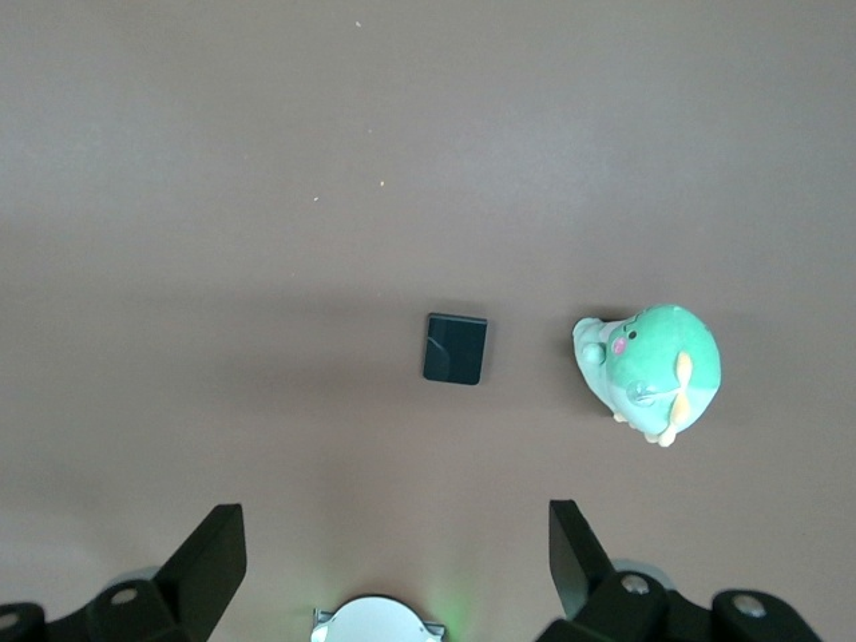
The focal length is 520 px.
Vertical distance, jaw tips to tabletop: 49 cm
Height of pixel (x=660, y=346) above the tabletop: 17 cm
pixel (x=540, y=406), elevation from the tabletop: 0 cm
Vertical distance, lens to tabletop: 63 cm
